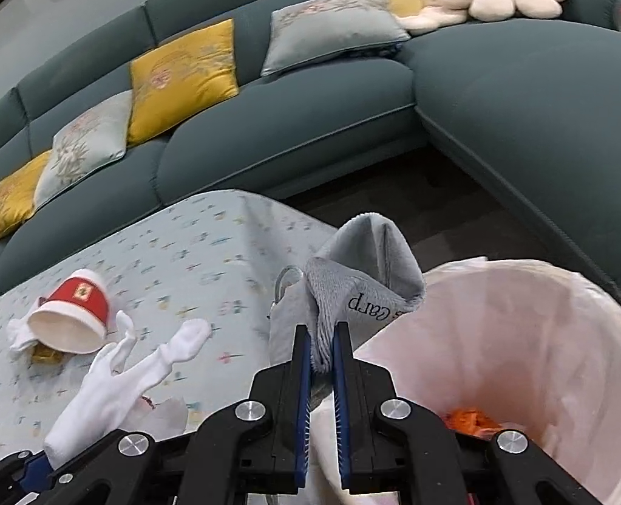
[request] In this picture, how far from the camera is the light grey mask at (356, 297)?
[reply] 0.124 m
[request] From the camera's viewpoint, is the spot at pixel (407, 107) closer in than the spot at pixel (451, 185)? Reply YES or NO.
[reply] YES
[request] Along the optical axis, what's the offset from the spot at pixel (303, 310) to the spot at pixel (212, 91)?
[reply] 0.885 m
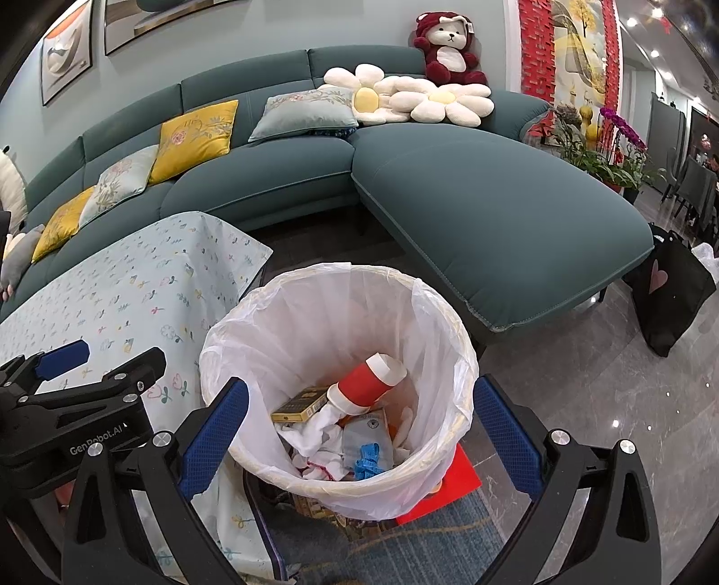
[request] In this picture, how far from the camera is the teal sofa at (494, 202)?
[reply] 0.447 m
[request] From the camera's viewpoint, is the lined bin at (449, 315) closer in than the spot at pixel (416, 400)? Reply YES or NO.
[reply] YES
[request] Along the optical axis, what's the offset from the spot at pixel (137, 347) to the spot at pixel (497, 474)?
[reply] 0.261 m
